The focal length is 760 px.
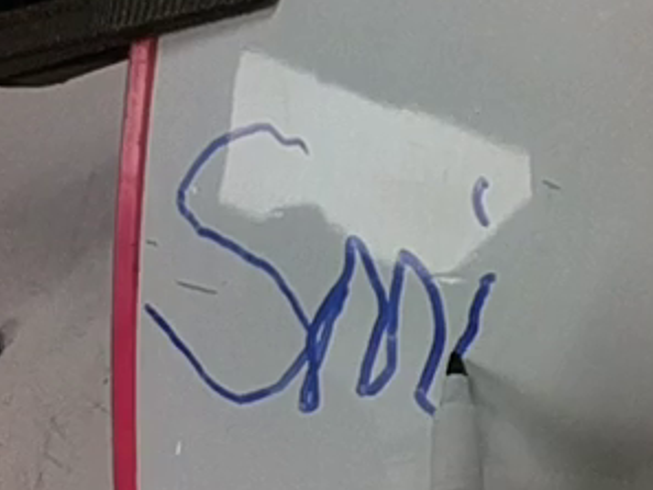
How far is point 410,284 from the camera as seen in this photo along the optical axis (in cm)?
14.0

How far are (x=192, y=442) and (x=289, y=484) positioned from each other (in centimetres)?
2.3

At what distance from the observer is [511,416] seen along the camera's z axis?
137 millimetres

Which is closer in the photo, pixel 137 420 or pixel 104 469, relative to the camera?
pixel 137 420

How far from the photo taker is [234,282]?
151mm

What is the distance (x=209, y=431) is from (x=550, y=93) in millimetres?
98

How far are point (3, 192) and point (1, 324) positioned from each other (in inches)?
4.70

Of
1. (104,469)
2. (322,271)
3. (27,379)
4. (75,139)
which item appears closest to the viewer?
(322,271)

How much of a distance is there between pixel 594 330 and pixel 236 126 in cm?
7.8

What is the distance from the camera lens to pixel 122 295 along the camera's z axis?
16.1 cm

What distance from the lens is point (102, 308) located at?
1.288ft

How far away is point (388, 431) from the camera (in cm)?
14.6

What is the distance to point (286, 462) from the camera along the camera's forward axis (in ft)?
0.506

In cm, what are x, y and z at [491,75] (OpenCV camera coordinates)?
(2.8, -3.0, 12.8)

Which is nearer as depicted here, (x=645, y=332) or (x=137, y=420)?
(x=645, y=332)

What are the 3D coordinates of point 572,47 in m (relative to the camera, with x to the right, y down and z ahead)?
(0.042, -0.034, 0.123)

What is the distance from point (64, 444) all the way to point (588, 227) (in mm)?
283

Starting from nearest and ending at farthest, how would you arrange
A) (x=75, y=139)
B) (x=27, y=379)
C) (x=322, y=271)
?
(x=322, y=271)
(x=27, y=379)
(x=75, y=139)

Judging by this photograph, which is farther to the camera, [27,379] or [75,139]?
[75,139]

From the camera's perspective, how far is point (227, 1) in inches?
5.30

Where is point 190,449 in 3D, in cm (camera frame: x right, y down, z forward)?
(-3.1, 4.4, 16.2)

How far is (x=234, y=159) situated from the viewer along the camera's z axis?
14.7 cm

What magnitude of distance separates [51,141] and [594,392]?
18.23 inches
